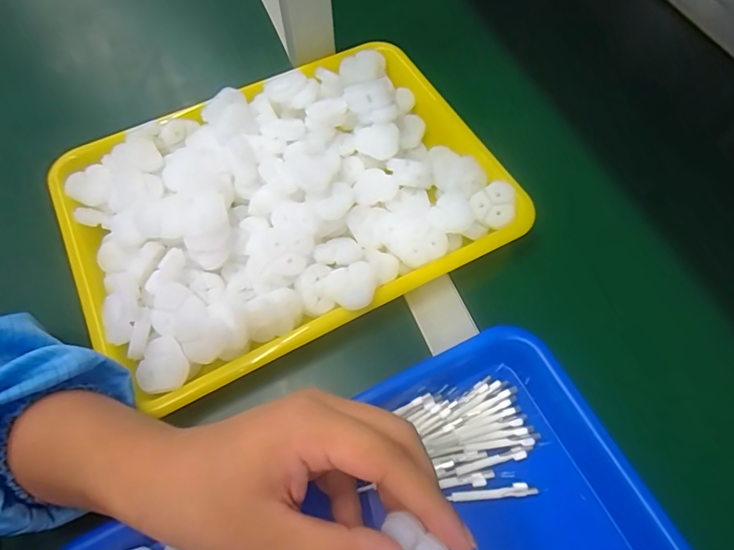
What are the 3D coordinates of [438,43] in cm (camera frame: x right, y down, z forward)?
(13.0, -42.2, 83.5)

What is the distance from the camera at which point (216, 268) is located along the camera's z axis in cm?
33.5

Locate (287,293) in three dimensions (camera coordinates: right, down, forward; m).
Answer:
(-0.056, 0.013, 0.323)

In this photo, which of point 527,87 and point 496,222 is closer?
point 496,222

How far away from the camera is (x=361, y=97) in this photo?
1.249ft

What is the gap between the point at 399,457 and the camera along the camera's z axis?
7.83 inches

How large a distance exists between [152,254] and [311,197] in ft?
0.41

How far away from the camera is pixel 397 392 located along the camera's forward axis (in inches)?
11.66

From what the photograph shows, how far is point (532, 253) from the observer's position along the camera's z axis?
1.25 metres

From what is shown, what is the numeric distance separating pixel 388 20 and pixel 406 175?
642 millimetres

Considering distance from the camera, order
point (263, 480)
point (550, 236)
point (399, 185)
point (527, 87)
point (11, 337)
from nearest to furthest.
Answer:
point (263, 480)
point (11, 337)
point (399, 185)
point (527, 87)
point (550, 236)

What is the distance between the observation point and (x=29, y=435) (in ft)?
0.76

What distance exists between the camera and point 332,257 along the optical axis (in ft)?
1.10

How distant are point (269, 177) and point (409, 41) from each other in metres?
0.63

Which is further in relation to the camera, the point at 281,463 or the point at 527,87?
the point at 527,87

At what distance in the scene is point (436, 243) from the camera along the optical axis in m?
0.34

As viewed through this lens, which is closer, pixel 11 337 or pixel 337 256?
pixel 11 337

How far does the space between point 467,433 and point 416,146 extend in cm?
24.7

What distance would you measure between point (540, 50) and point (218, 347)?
2.808ft

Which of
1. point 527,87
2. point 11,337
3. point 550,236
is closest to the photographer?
point 11,337

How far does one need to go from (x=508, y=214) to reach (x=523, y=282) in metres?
1.03

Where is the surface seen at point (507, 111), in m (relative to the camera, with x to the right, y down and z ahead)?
(0.303, -0.355, 0.989)

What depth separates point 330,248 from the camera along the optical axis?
344 millimetres
